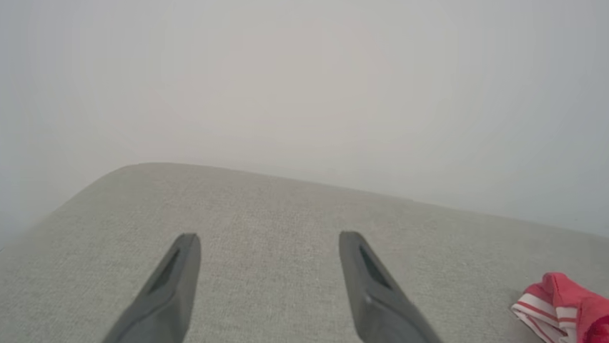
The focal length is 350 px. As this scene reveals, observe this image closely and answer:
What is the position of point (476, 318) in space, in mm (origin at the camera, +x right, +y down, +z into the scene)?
(140, 120, 293)

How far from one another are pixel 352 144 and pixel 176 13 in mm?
365

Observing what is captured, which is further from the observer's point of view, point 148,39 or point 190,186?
point 148,39

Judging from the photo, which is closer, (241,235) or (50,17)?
(241,235)

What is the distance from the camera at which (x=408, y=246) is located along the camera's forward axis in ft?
1.214

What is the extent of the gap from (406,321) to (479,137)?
2.112ft

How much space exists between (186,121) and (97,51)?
0.186 metres

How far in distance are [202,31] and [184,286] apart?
56.2cm

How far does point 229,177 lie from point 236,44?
23.9 cm

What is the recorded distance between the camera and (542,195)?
687mm

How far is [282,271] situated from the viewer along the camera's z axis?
0.312 m

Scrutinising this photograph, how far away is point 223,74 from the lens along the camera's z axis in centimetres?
59.4

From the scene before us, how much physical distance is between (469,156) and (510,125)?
0.265ft

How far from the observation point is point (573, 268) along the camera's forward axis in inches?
14.61

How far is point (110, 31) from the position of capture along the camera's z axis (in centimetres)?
56.4

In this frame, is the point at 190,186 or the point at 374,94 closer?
the point at 190,186

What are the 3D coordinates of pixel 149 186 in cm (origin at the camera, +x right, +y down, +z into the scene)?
(-19.6, 1.8, 43.0)

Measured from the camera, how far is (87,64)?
0.587 metres

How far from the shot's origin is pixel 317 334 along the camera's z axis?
25.8 centimetres

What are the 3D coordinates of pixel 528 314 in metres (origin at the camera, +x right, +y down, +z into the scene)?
(0.188, 0.120, 0.302)

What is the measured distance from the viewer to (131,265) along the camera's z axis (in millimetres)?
296
